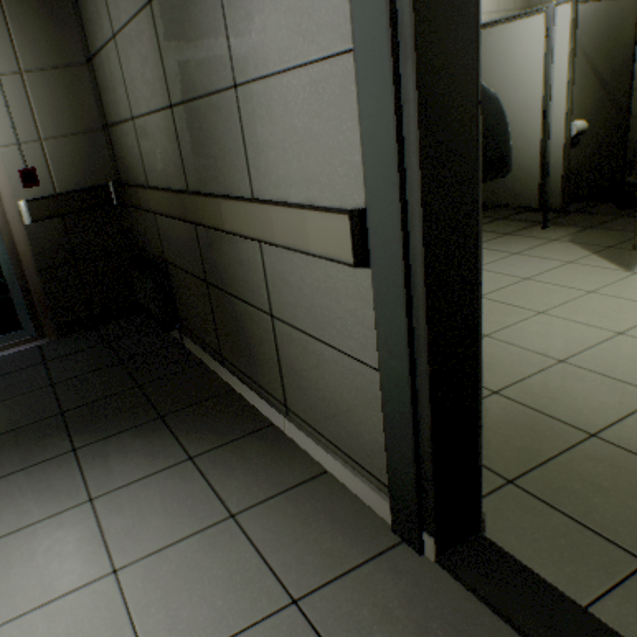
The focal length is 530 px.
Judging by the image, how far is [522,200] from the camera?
5781 mm

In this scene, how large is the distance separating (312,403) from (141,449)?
3.25 ft

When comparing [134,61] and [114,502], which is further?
[134,61]

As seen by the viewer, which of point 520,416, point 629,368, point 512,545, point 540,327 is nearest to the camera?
point 512,545

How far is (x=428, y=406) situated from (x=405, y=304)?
1.08 feet

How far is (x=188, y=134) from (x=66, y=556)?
80.2 inches

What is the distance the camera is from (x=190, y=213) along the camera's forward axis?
2.83 metres

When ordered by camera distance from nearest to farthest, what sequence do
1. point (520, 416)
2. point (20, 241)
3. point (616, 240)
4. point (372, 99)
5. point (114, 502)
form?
point (372, 99) → point (114, 502) → point (520, 416) → point (20, 241) → point (616, 240)

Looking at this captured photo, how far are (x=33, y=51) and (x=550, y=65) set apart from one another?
14.4 ft

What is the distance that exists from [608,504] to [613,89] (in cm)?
496

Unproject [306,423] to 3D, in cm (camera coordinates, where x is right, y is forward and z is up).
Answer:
(-7, 247, -49)

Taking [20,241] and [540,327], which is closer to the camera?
[540,327]

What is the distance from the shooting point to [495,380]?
2973 millimetres

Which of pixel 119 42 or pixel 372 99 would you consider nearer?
pixel 372 99

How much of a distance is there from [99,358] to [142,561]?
2228 millimetres

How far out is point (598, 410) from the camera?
2.64m

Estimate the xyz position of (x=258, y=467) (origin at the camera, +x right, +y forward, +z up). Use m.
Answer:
(-0.29, 2.42, -0.70)

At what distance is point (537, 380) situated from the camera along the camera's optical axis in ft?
9.63

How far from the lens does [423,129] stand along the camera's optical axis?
4.46 ft

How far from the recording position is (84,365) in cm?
373

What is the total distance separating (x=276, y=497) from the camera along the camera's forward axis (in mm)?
2223

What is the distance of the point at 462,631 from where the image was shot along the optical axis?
1.62 meters

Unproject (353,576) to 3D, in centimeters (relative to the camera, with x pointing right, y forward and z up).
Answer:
(11, 182, -89)
